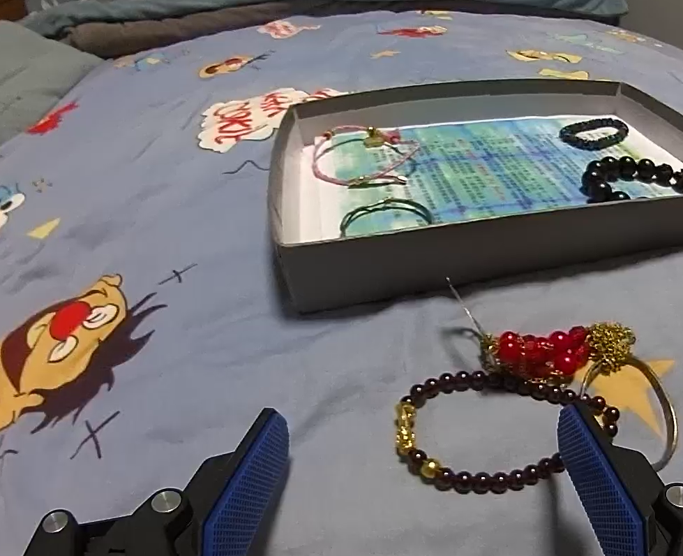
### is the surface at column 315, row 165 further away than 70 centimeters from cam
no

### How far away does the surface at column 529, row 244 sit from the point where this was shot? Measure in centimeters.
16.9 centimeters

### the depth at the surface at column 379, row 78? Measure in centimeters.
44.8 centimeters

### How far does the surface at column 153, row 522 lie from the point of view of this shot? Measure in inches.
2.7 inches

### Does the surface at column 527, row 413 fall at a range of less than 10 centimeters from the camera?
no

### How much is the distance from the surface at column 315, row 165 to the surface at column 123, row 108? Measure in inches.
15.1 inches

